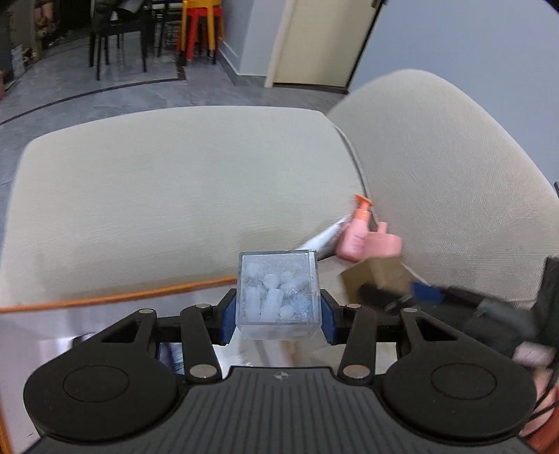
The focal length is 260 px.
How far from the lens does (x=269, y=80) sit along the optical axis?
1474mm

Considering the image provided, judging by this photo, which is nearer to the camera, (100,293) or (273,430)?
(273,430)

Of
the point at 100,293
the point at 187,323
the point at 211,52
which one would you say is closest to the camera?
the point at 187,323

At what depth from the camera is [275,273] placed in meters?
0.14

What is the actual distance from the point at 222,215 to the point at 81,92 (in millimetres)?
1795

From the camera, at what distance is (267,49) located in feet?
4.28

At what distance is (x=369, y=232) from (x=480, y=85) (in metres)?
0.44

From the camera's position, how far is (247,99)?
137.7 centimetres

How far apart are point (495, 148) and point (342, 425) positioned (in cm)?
39.7

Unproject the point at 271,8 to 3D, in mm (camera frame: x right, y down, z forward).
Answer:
(-73, -1284, 1078)

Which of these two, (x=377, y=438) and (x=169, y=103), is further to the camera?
(x=169, y=103)

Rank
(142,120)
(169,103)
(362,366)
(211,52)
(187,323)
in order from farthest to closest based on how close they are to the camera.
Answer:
(211,52), (169,103), (142,120), (187,323), (362,366)

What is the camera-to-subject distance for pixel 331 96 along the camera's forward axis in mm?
1677

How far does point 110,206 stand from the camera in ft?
0.93

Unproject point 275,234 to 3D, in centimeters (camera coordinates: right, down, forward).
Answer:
(-1.2, 0.0, 35.5)

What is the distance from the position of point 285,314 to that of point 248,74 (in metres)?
1.69

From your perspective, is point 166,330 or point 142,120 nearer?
point 166,330

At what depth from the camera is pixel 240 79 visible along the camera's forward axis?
1430 mm

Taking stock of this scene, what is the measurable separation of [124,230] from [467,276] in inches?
17.24

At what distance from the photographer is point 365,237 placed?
375 millimetres

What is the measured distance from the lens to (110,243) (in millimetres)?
270

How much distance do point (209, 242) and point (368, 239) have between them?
22.1 centimetres

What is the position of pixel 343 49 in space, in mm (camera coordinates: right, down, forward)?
(422, -1307, 1486)
